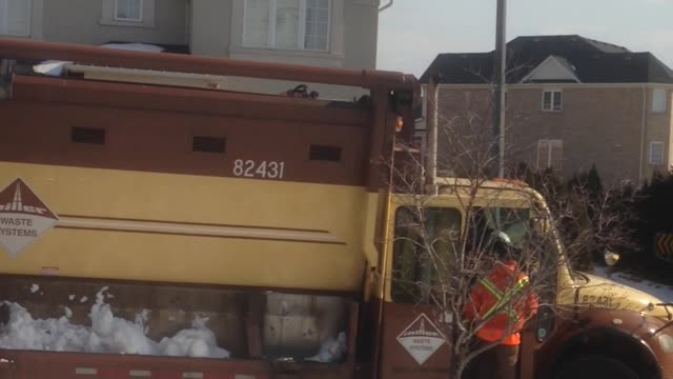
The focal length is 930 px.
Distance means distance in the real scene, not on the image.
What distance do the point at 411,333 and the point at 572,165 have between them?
4011cm

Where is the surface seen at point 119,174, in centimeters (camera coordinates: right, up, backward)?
(-149, 10, -635)

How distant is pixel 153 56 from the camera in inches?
246

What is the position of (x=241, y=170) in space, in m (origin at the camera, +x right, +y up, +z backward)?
(-0.66, 0.14, -6.43)

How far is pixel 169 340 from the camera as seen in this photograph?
251 inches

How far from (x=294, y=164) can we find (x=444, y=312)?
146 centimetres

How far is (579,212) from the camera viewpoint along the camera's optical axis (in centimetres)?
897

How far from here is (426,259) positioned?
6.47m

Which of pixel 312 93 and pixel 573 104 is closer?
pixel 312 93

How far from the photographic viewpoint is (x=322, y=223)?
650 cm

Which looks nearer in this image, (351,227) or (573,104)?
(351,227)

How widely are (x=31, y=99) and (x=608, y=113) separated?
41.1 metres

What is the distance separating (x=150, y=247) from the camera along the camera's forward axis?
21.0 feet

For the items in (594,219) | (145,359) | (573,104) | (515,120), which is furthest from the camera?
(573,104)

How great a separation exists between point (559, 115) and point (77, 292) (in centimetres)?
4103

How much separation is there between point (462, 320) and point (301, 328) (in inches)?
47.7

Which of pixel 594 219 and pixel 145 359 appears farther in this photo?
pixel 594 219

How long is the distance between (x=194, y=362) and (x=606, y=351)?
318 centimetres

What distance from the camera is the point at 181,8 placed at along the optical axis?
61.6 ft

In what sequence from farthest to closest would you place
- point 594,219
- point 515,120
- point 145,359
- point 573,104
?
point 573,104
point 515,120
point 594,219
point 145,359

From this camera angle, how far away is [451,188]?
6555 mm

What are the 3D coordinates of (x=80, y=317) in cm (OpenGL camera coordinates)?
(-176, -88, -637)

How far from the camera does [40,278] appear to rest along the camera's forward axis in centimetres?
634
